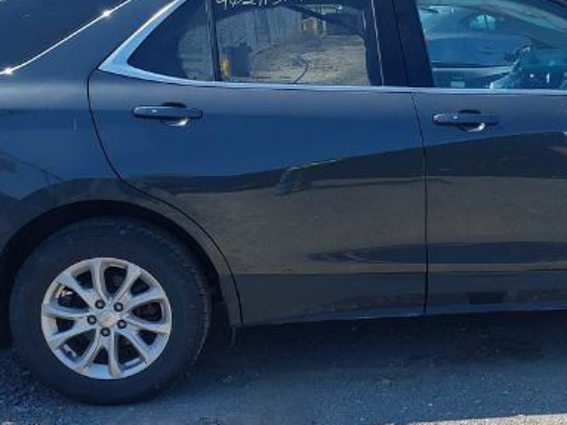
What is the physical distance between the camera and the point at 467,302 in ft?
13.7

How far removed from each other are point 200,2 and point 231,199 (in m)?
0.85

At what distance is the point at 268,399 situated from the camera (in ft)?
13.8

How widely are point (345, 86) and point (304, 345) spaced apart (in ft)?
4.39

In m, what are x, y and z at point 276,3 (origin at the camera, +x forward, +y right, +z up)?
(4.19, -0.03, 0.89)

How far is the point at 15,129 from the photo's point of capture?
4104 millimetres

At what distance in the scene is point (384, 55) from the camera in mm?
4131

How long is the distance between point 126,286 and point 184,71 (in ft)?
2.99

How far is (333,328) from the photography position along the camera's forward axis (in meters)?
4.95

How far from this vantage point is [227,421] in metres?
4.02

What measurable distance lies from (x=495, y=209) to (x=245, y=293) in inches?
43.5

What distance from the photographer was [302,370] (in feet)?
14.6

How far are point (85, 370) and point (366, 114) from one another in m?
1.56

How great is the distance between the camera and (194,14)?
418cm

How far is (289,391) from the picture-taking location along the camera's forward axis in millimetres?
4252

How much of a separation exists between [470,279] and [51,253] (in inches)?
67.8

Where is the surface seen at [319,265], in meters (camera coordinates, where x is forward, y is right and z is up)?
(4.12, 0.15, -0.22)

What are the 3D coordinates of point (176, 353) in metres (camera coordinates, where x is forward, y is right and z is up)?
(4.18, -0.43, -0.58)
